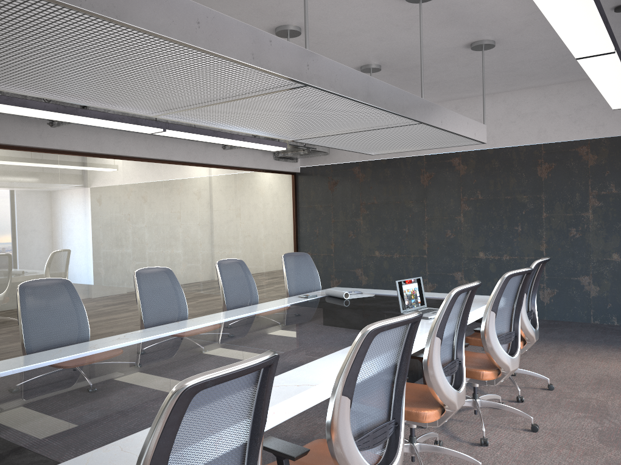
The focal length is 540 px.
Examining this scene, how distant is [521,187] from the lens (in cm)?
793

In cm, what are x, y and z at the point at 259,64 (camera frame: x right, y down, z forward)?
(-25, -83, 268)

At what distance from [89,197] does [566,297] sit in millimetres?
6571

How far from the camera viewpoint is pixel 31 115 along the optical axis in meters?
4.39

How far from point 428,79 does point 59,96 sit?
5.13 meters

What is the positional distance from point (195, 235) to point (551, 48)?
17.5ft

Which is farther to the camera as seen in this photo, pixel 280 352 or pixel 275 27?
pixel 275 27

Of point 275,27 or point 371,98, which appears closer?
point 371,98

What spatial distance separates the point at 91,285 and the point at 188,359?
4.15 m

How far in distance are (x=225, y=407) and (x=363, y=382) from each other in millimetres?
733

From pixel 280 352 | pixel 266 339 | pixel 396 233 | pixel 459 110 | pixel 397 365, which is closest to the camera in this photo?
pixel 397 365

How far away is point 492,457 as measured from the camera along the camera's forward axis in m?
3.41

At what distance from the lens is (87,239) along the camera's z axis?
22.0 feet

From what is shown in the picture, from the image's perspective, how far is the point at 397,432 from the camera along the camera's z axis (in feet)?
7.39

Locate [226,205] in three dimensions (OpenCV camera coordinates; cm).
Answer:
(-135, -44, 873)

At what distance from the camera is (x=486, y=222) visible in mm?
8235

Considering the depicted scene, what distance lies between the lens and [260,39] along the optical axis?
106 inches

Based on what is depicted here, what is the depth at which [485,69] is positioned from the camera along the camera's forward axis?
673 cm

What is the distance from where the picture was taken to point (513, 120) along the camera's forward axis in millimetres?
7960

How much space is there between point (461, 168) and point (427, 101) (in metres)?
4.25

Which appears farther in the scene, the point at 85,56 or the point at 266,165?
the point at 266,165

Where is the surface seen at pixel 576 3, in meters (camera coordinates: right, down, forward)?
(1.17, -1.01, 2.37)

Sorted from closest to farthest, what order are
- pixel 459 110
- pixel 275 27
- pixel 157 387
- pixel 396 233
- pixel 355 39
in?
pixel 157 387
pixel 275 27
pixel 355 39
pixel 459 110
pixel 396 233
